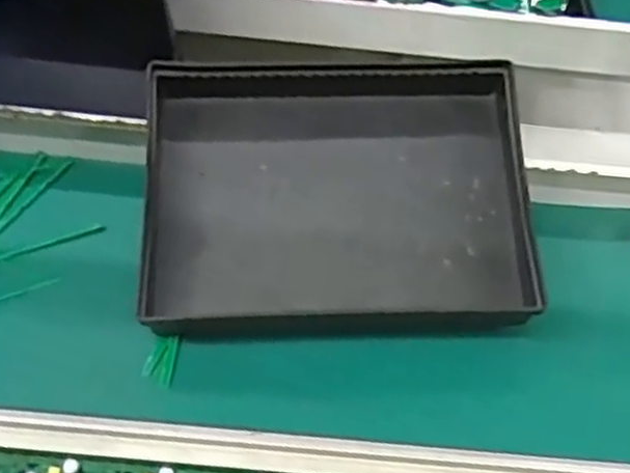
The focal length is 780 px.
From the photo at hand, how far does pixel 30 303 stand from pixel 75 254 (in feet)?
0.139

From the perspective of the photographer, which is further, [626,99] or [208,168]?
[626,99]

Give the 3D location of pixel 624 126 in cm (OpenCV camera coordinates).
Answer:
(31.9, -11.4, 79.7)

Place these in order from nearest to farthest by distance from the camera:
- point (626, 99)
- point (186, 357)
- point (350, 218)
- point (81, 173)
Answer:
point (186, 357) → point (350, 218) → point (81, 173) → point (626, 99)

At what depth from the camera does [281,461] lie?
1.346 ft

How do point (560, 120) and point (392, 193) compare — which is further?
point (560, 120)

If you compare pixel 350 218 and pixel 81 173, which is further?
pixel 81 173

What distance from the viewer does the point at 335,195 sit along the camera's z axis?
0.492 meters

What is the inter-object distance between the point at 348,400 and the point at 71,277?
188 mm

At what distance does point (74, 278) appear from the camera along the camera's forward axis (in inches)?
19.31

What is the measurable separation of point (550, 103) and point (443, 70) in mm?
340

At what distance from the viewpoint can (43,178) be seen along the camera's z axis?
530 mm

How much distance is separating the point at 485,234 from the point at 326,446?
0.163 metres

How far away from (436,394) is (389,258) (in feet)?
0.287

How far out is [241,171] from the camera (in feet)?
1.614

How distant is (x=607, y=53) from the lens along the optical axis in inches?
24.66

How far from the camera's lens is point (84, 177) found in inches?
21.07

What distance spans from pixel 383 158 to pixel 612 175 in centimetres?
15.0

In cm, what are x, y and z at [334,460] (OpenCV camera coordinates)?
(1.1, 12.0, 41.6)

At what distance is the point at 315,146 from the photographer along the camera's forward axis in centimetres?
50.2

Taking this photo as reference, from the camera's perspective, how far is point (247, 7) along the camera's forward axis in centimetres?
62.3

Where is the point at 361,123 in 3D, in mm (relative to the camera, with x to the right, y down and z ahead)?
(30, -72, 505)

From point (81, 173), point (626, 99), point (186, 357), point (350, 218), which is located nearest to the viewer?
point (186, 357)
